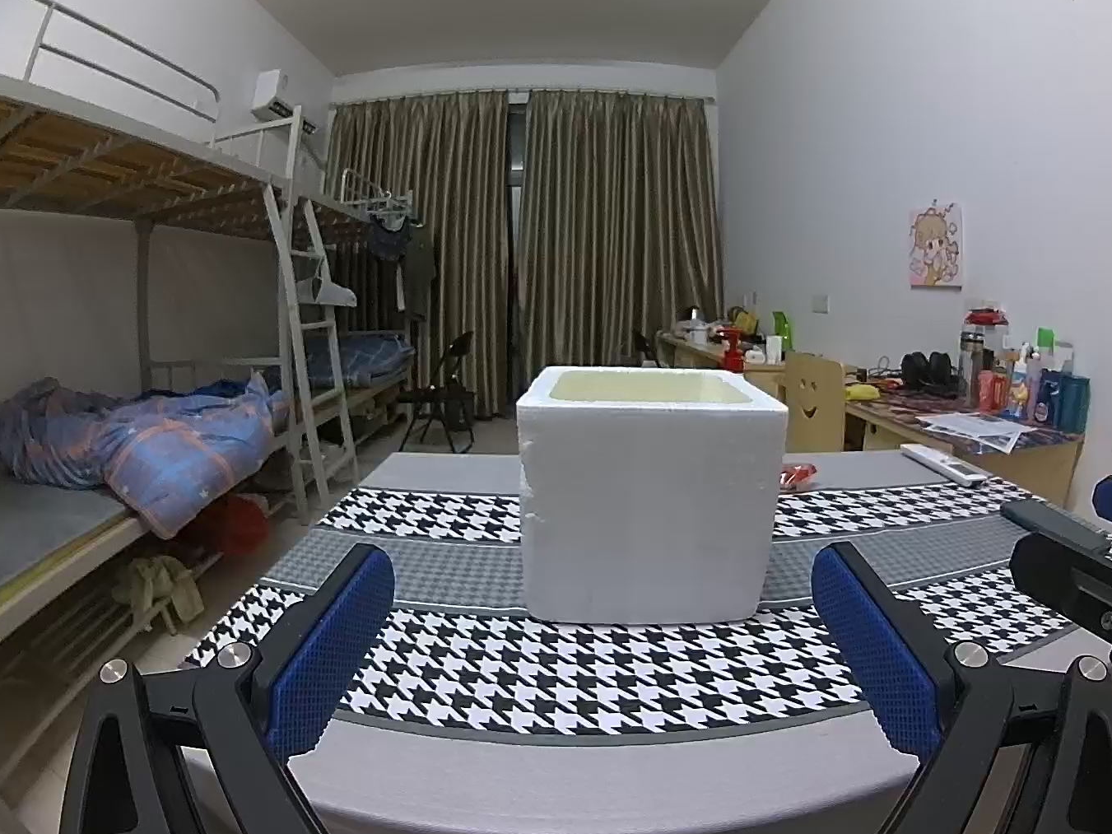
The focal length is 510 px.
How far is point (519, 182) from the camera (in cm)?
394.4
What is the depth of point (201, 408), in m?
1.28
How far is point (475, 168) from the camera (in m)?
3.73
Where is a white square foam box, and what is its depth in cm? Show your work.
Location: (649, 481)
Endpoints: (522, 494), (777, 497)
Apparent size = √((777 − 522)² + (497 − 494)²) = 255 px
Physical size ≈ 16.6 cm
Distance from the camera = focal length × physical size ÷ apparent size = 510 × 16.6 ÷ 255 = 33.2 cm
